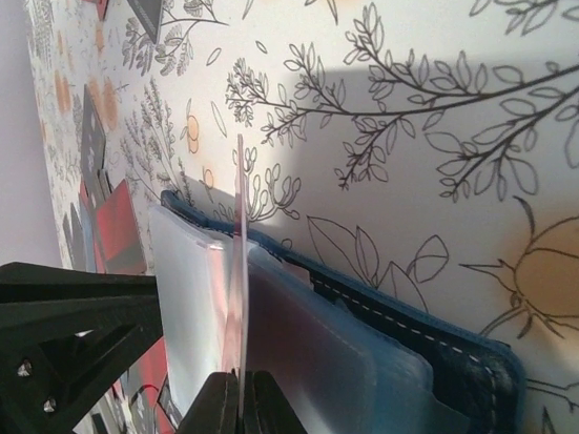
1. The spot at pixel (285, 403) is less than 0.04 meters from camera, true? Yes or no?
No
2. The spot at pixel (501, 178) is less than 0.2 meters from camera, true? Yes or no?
Yes
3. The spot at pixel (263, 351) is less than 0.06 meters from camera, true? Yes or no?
No
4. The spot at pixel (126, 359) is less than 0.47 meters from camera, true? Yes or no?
Yes
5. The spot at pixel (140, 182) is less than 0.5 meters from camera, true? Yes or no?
Yes
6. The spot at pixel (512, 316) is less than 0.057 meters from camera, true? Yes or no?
No
